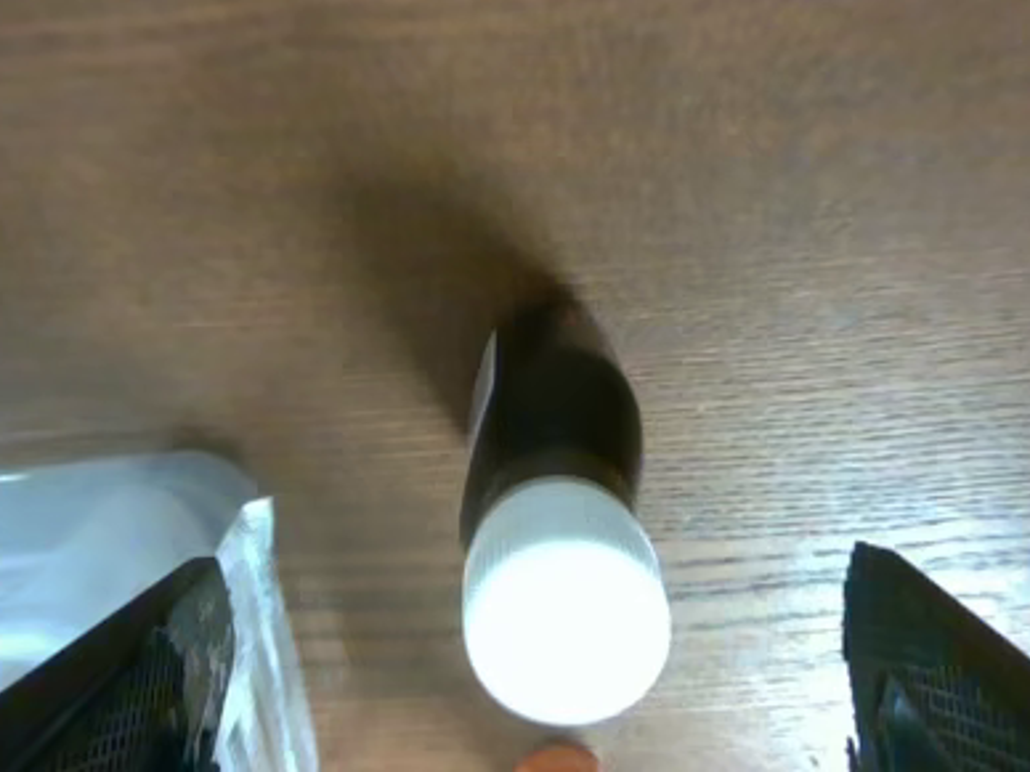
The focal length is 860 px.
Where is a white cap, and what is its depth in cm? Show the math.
Position in the image: (569, 614)
Edge pixels: (463, 602), (667, 602)
Apparent size = 667 - 463 = 204 px
Physical size ≈ 2.9 cm
Depth = focal length * physical size / apparent size = 860 * 2.9 / 204 = 12.2 cm
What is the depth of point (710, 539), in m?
0.24
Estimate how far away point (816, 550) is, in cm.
24.1
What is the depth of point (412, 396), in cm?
23.2
